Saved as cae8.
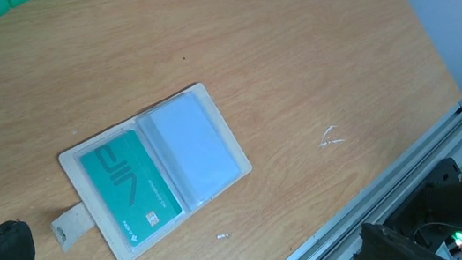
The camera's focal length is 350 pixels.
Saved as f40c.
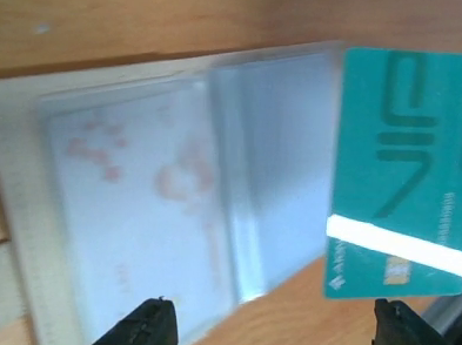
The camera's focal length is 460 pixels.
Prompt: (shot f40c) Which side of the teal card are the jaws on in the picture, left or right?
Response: left

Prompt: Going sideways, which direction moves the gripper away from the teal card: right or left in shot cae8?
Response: right

